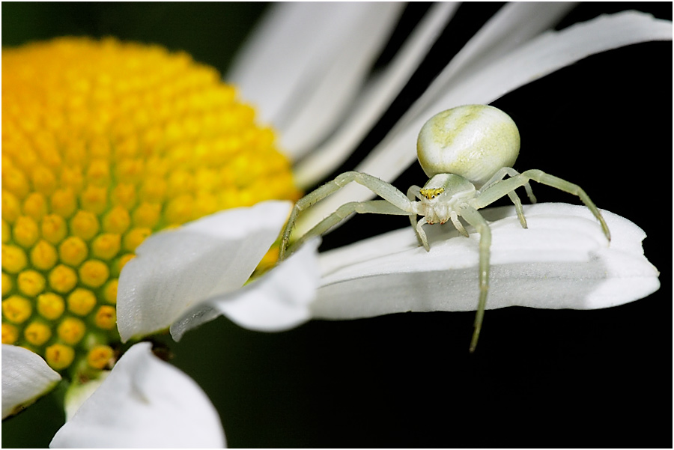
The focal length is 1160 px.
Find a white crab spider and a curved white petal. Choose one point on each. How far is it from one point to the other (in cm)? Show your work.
White crab spider: at (450, 186), depth ~ 7.1 cm
Curved white petal: at (515, 266), depth ~ 6.7 cm
Difference in the image plane ~ 0.6 cm
Depth difference = 7.1 - 6.7 = 0.4 cm
Straight-line distance = sqrt(difference in the image plane**2 + depth difference**2) = sqrt(0.6**2 + 0.4**2) = 0.7 cm
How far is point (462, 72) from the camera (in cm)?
8.6
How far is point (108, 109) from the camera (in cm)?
8.7
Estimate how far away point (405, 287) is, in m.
0.07
